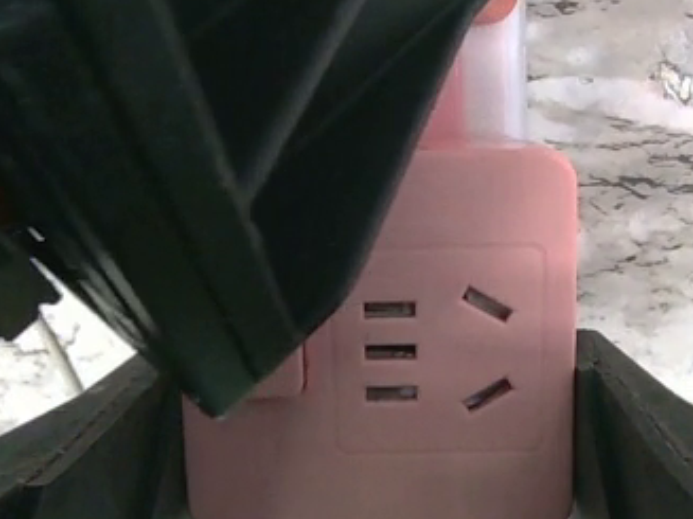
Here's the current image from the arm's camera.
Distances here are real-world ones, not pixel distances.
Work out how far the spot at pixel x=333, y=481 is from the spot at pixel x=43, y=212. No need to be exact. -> 7 cm
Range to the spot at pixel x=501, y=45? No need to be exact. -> 13 cm
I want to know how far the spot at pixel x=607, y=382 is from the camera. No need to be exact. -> 11 cm
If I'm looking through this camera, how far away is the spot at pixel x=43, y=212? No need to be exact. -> 6 cm
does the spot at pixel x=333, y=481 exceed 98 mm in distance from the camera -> Yep
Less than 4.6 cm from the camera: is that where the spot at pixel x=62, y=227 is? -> Nope
